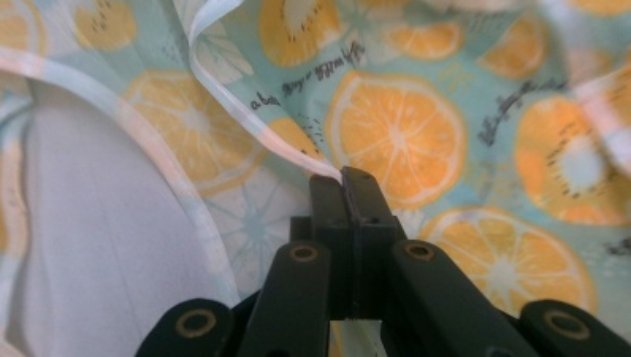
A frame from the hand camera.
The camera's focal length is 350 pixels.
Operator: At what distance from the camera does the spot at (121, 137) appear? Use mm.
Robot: 131 mm
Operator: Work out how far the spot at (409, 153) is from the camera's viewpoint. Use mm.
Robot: 133 mm
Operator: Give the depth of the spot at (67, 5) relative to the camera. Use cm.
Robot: 12.7 cm
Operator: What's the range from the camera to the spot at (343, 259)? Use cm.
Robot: 8.1 cm
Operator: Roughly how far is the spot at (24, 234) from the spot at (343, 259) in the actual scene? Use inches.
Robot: 4.6 in
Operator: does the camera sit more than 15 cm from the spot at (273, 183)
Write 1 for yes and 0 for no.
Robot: 0
